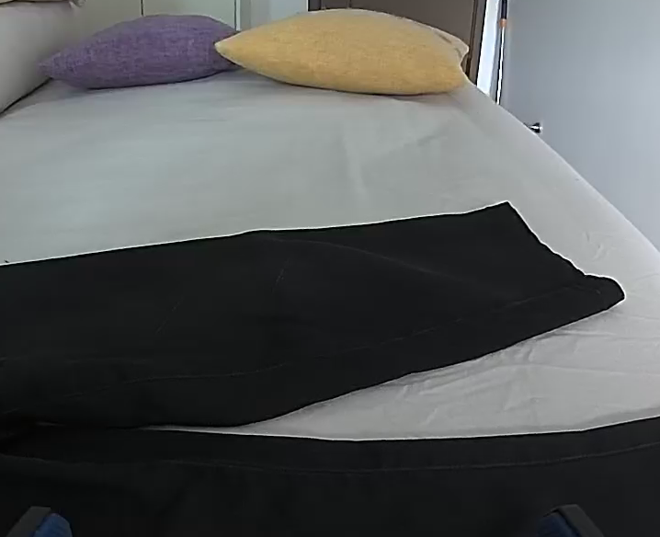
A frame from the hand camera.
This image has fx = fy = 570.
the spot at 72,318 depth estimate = 15.9 in.
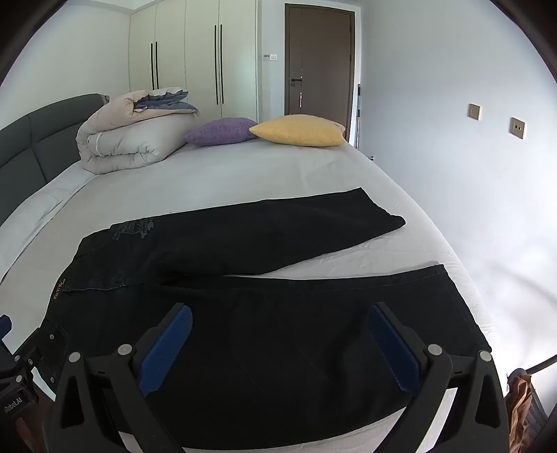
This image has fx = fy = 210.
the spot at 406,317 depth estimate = 10.1 in.
